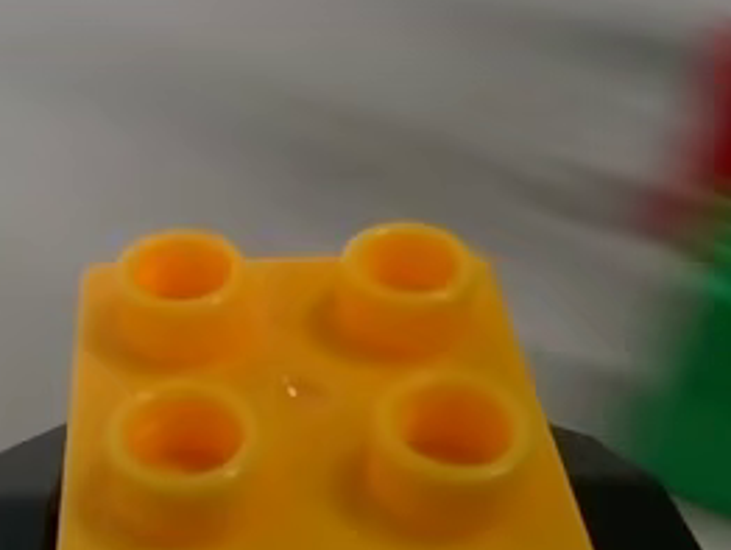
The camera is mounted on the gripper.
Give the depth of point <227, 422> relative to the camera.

~7.1cm

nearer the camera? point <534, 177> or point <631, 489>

point <631, 489>

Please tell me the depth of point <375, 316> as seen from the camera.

~8.0cm

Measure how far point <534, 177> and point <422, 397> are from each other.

~21.9cm

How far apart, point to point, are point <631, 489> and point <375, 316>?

~2.1cm

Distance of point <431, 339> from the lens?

~8.0cm

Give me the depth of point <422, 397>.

~7.4cm

